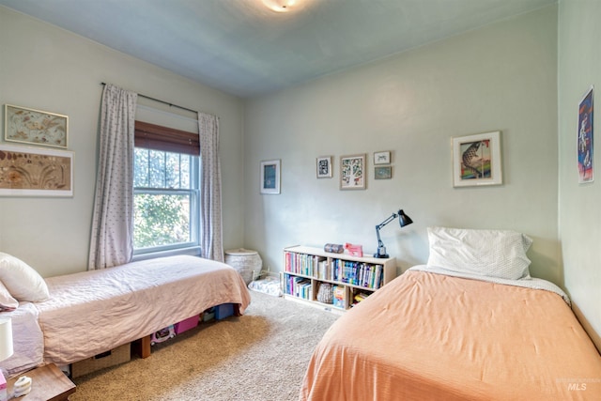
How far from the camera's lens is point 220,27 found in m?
2.40

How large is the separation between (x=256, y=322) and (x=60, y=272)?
1.87 metres

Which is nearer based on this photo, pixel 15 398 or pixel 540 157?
pixel 15 398

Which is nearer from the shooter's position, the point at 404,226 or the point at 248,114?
the point at 404,226

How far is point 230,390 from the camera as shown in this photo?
67.2 inches

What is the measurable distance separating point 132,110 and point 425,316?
3.28 meters

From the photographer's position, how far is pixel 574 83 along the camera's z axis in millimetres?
1744

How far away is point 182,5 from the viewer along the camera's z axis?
212 centimetres

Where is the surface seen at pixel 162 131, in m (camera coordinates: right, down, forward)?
(-1.63, -0.83, 3.20)

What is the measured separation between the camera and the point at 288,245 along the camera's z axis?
374 cm

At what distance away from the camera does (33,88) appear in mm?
2336

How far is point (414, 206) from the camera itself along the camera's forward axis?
279cm

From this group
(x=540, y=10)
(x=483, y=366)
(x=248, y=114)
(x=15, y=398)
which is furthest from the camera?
(x=248, y=114)

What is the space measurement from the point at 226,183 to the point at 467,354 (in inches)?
138

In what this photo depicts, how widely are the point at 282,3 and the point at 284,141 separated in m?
1.86

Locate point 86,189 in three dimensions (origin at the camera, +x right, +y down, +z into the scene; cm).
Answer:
(-209, -11, 263)

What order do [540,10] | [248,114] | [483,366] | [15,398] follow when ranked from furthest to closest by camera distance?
[248,114] → [540,10] → [15,398] → [483,366]

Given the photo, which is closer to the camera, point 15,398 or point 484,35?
point 15,398

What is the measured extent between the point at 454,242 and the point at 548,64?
1642mm

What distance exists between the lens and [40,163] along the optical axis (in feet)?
7.71

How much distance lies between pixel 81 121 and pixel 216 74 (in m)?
1.53

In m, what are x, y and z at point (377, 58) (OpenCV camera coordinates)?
(0.86, -1.57, 2.98)

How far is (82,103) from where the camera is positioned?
261cm
